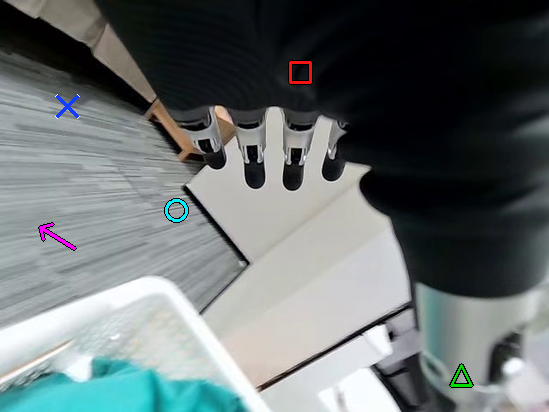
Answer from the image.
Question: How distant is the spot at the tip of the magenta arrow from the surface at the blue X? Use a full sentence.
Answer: Taking depth into account, the surface at the blue X and the spot at the tip of the magenta arrow are 68.5 centimeters apart.

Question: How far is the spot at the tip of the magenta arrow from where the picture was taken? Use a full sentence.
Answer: The z-distance from the camera to the spot at the tip of the magenta arrow is 74.4 centimeters.

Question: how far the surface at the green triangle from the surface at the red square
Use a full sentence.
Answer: The distance of the surface at the green triangle from the surface at the red square is about 11.4 centimeters.

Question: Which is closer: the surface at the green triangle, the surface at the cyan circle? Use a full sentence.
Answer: Of the surface at the cyan circle and the surface at the green triangle, the one nearer the lens is the surface at the green triangle.

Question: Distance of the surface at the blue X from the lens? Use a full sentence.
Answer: From the viewpoint of this photo, the surface at the blue X is 113.2 centimeters away.

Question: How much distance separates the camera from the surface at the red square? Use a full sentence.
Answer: Along the camera's viewing axis, the surface at the red square is 6.2 centimeters out.

